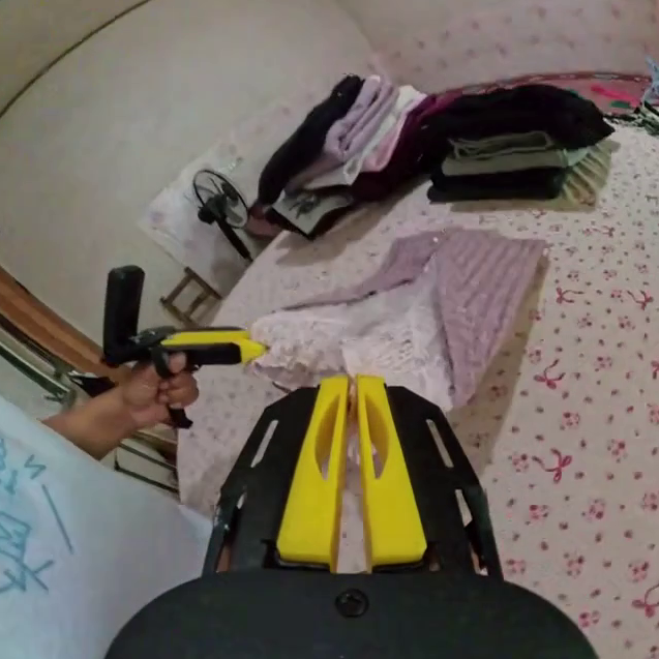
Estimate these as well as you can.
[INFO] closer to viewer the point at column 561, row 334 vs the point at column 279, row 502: the point at column 279, row 502
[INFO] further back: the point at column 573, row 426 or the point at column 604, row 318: the point at column 604, row 318
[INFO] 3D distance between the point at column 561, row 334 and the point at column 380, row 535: 30.4 centimetres
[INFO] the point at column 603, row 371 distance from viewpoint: 19.5 centimetres
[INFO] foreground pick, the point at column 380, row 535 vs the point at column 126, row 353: the point at column 380, row 535
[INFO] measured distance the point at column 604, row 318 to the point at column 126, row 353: 51.8 centimetres
